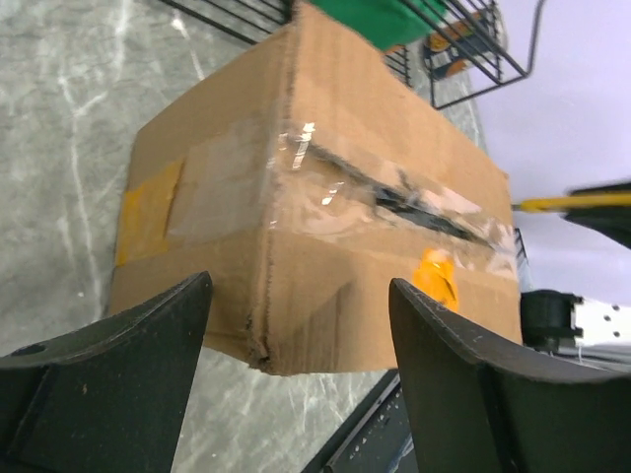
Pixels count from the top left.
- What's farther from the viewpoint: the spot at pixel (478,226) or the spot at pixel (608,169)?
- The spot at pixel (608,169), it's more distant.
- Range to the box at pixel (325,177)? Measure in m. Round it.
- The box at pixel (325,177) sits about 0.16 meters away.
